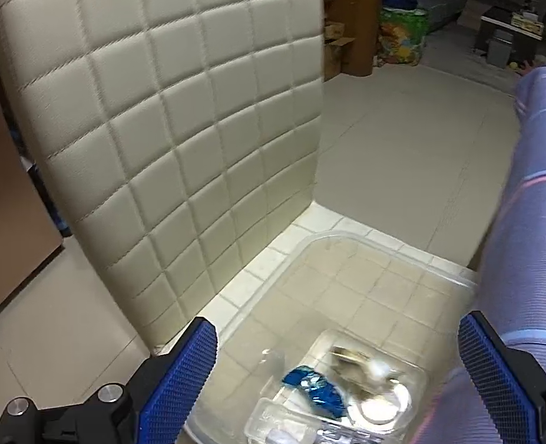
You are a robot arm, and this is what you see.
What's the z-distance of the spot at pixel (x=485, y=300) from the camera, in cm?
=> ~21.7cm
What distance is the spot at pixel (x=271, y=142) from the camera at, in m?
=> ~0.484m
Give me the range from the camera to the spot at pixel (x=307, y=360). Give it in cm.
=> ~45.3cm
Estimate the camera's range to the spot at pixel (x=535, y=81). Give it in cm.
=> ~44.0cm
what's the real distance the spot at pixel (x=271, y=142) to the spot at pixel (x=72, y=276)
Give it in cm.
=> ~102.9cm
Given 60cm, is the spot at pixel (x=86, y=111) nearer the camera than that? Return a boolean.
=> True
